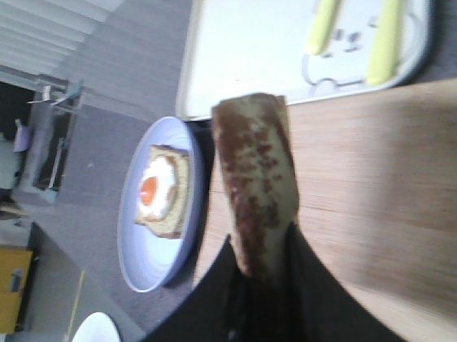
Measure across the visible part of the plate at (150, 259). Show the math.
Actual size ~ 21.4 cm
Opposite edges: (148, 290), (173, 117)
Apparent size = sqrt((173 - 148)**2 + (290 - 117)**2) = 175 px
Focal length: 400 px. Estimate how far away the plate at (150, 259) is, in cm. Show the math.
Distance = focal length * actual size / apparent size = 400 * 21.4 / 175 = 48.9 cm
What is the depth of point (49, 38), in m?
1.300
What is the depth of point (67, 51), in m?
1.391
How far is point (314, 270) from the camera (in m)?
0.089
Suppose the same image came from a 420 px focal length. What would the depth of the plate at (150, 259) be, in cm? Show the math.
Distance = focal length * actual size / apparent size = 420 * 21.4 / 175 = 51.4 cm
